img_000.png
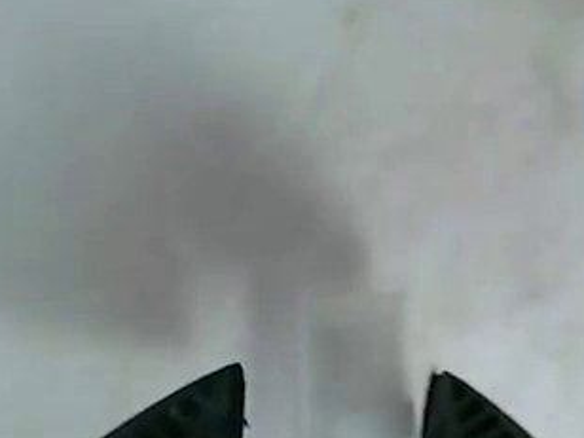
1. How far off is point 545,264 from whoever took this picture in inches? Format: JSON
{"answer_in": 6.0}
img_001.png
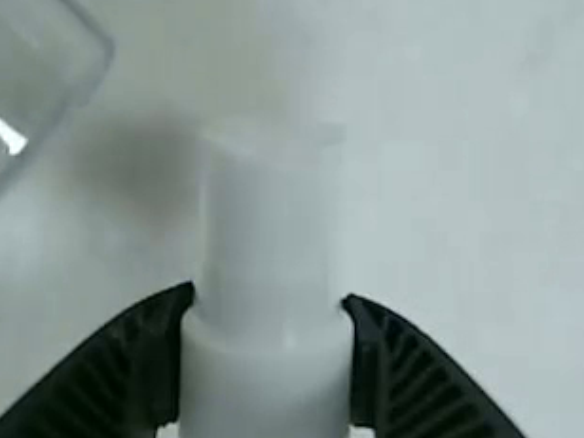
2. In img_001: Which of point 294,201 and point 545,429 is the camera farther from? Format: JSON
{"answer": "point 545,429"}
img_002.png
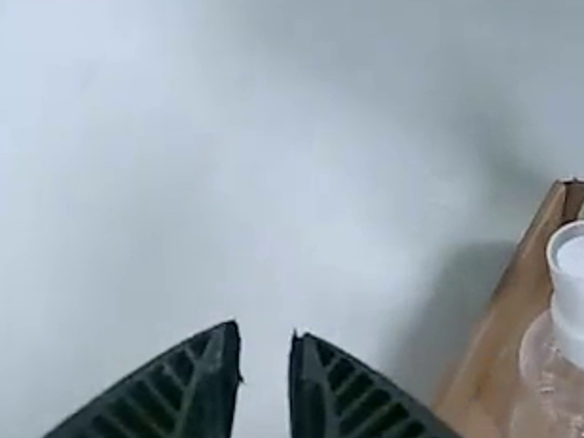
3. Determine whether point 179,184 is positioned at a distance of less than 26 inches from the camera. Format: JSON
{"answer": true}
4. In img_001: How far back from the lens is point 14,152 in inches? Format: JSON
{"answer_in": 5.4}
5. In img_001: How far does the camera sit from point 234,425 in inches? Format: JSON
{"answer_in": 4.6}
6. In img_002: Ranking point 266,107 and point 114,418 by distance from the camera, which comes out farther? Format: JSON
{"answer": "point 266,107"}
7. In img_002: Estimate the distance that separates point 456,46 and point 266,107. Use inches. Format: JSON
{"answer_in": 3.9}
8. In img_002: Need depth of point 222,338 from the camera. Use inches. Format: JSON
{"answer_in": 4.9}
